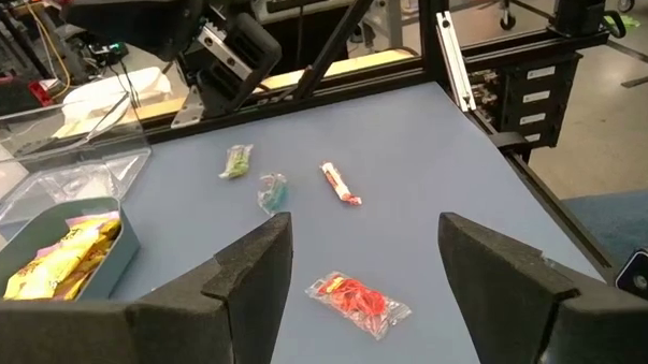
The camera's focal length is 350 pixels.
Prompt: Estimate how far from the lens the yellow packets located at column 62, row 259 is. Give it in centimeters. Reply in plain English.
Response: The yellow packets located at column 62, row 259 has a depth from the camera of 31.4 centimeters.

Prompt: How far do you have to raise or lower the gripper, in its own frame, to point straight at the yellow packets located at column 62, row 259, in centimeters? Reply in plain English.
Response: The vertical component of the yellow packets located at column 62, row 259's offset from the gripper axis, in the wrist image, is 12.5 centimeters down.

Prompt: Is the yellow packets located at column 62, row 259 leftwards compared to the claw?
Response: yep

